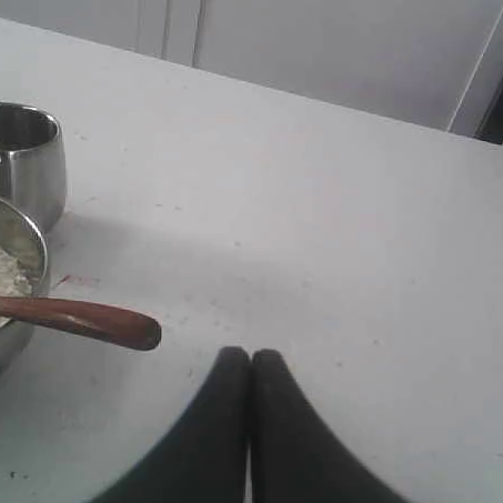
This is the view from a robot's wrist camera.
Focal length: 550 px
### If the wooden spoon near x=64, y=317 were slid right in the camera's view with the gripper held still, would the two get closer?
Yes.

### Compared with the right side of the image, does the left side show less or more of the steel bowl near x=2, y=228?
More.

